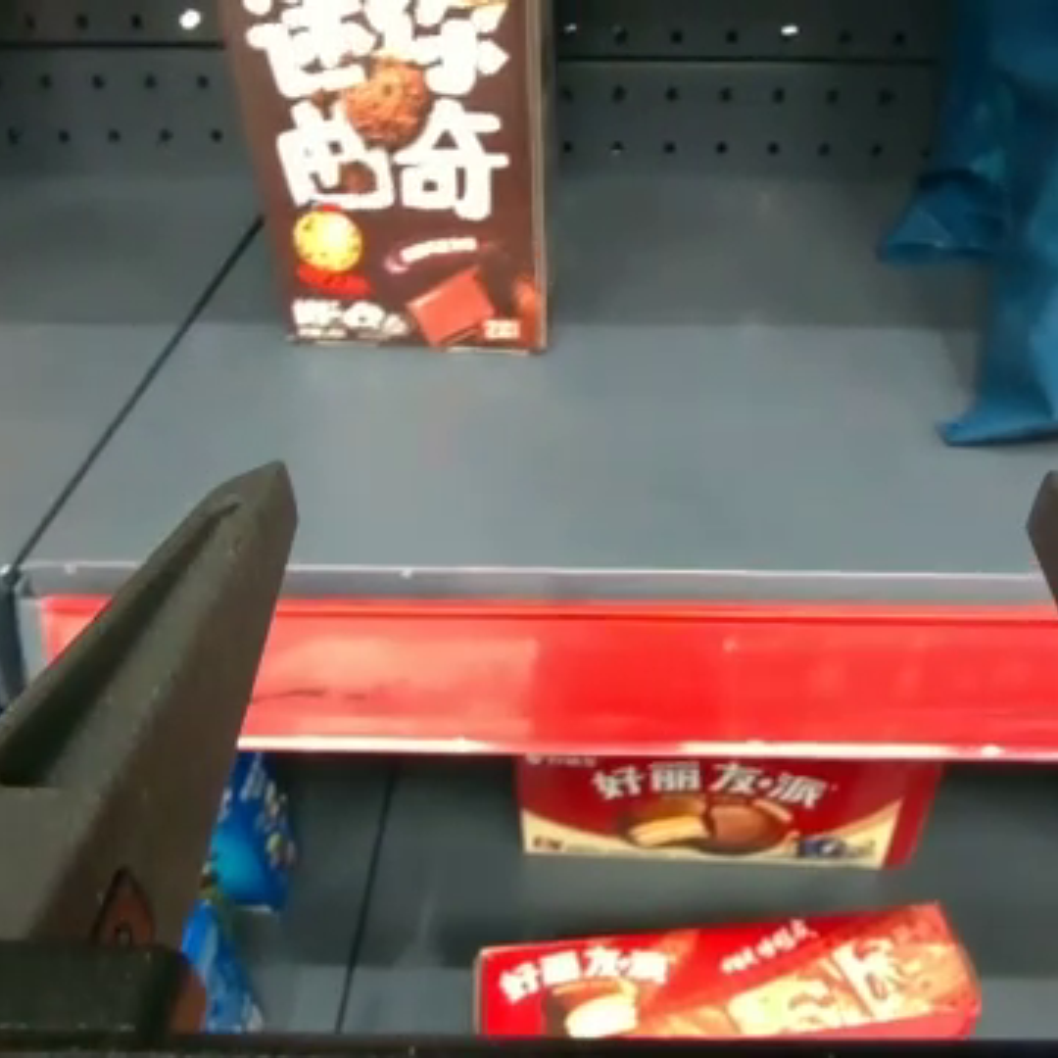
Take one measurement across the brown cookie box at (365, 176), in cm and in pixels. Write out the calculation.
True size ≈ 9.1 cm
Endpoints: (260, 176), (542, 176)
Apparent size = 542 - 260 = 282 px
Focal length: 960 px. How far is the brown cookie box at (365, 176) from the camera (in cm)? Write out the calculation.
Distance from the camera = focal length · true size / apparent size = 960 · 9.1 / 282 = 31.0 cm
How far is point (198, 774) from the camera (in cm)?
9.3
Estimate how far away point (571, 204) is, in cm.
44.6
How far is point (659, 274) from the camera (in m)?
0.39
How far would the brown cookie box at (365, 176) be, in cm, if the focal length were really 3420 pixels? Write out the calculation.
Distance from the camera = focal length · true size / apparent size = 3420 · 9.1 / 282 = 110.4 cm
